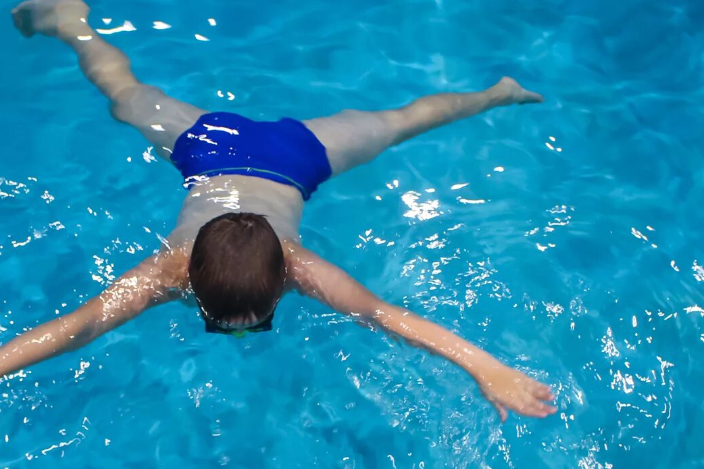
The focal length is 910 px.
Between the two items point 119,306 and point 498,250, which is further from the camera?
point 498,250

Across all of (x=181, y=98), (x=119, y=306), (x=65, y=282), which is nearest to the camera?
(x=119, y=306)

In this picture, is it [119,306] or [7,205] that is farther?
[7,205]

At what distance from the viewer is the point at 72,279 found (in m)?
3.81

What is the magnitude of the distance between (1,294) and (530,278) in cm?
226

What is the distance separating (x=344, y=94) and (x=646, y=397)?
2056mm

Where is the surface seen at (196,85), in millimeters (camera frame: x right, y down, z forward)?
(-785, -750, 4597)

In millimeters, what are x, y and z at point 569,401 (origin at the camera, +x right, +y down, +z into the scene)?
(852, 659, 3622)

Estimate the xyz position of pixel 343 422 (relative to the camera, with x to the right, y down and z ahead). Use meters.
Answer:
(-0.03, 0.73, 3.52)

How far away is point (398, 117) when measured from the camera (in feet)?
13.4

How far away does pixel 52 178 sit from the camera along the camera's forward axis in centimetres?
414

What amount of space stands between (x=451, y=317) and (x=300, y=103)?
1.43 metres

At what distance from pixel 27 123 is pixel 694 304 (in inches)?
126

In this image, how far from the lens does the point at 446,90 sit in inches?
187

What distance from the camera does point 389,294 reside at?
386 cm

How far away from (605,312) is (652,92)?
4.85ft

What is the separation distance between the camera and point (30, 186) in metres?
4.09

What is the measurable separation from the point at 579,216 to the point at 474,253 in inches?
23.2

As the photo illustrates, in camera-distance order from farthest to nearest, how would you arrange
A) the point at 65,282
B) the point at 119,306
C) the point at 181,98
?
the point at 181,98
the point at 65,282
the point at 119,306

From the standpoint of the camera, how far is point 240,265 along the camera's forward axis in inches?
112

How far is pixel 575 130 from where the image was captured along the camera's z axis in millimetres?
4626

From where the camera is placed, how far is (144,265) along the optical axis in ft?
10.9

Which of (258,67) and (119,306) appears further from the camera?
(258,67)
